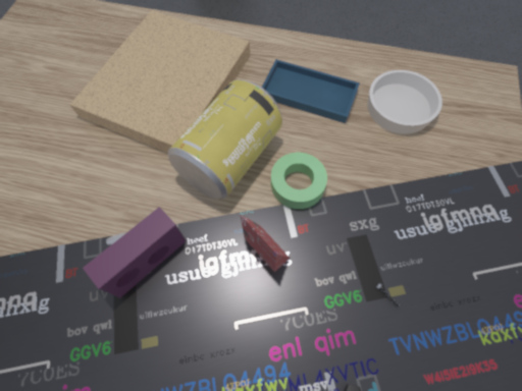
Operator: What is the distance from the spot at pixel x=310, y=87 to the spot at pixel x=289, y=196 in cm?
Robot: 17 centimeters.
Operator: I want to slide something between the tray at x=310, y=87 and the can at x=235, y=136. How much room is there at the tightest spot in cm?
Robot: 4 centimeters.
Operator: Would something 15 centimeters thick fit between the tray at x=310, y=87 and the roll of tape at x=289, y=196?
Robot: Nope.
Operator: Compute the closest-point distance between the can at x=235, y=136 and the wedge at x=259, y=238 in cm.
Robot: 4 centimeters.
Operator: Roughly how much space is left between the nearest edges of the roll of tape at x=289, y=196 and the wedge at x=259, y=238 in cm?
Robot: 3 centimeters.
